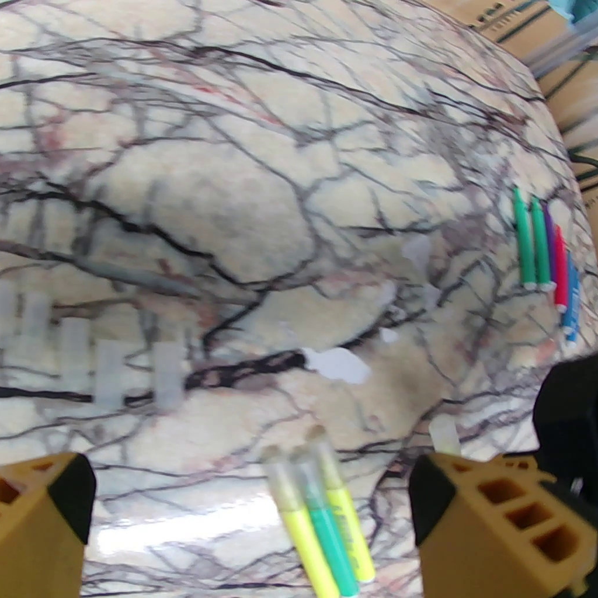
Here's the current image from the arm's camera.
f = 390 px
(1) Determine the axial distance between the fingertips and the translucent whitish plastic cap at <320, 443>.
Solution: Looks like 9 centimetres.
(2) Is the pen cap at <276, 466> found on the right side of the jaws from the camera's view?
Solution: yep
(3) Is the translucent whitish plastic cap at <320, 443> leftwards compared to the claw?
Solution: nope
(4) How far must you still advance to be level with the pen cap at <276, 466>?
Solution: That'd be 8 centimetres.
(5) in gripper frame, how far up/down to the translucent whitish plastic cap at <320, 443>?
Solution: It's 10 centimetres down.
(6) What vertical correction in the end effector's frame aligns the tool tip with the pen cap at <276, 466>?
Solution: It's 10 centimetres down in the gripper's frame.
